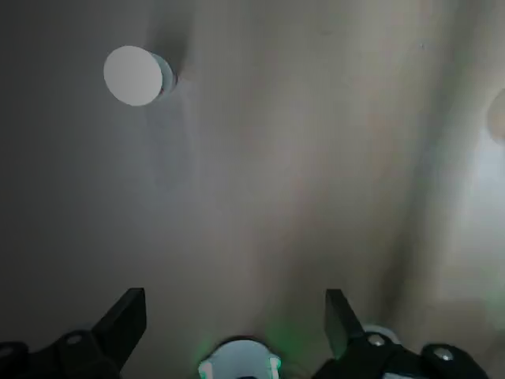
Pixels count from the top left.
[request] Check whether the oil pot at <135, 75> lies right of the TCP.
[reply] No
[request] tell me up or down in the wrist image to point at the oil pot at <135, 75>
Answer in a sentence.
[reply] Going by the hand-eye camera, the hand must shift toward the oil pot at <135, 75> up.
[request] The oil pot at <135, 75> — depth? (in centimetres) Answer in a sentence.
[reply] Along the camera's viewing axis, the oil pot at <135, 75> is 32.1 centimetres out.
